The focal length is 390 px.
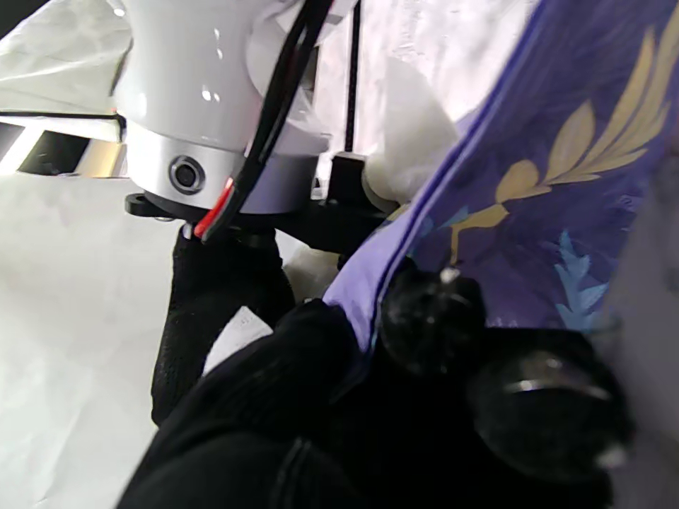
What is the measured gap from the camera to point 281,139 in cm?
13.2

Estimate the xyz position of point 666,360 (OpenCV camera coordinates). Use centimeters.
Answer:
(13.5, 4.4, 15.7)

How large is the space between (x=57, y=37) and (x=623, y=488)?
1986mm

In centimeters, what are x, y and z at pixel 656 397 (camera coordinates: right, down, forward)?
(13.3, 6.0, 16.0)

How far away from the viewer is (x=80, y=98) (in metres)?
1.257

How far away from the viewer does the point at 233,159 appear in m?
0.129

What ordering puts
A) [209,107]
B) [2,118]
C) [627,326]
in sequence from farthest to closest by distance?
1. [2,118]
2. [627,326]
3. [209,107]

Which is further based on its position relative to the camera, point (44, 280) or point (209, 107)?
point (44, 280)

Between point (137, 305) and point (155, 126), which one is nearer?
point (155, 126)

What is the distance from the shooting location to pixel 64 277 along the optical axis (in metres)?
0.646

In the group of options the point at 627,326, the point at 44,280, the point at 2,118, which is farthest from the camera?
the point at 2,118

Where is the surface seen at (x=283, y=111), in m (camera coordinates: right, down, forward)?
(-0.017, -0.044, 0.121)

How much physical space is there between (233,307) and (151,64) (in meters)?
0.087

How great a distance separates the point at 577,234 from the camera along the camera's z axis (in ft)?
0.649

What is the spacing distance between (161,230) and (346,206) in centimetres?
68.6

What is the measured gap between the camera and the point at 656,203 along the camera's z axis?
0.541 feet

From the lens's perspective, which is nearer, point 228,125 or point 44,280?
point 228,125

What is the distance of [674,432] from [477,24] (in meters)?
0.279

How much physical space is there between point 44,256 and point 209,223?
702mm

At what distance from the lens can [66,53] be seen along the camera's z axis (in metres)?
1.407

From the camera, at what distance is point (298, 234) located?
154 millimetres

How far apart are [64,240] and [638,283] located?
0.815 m

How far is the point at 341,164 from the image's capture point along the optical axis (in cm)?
15.7
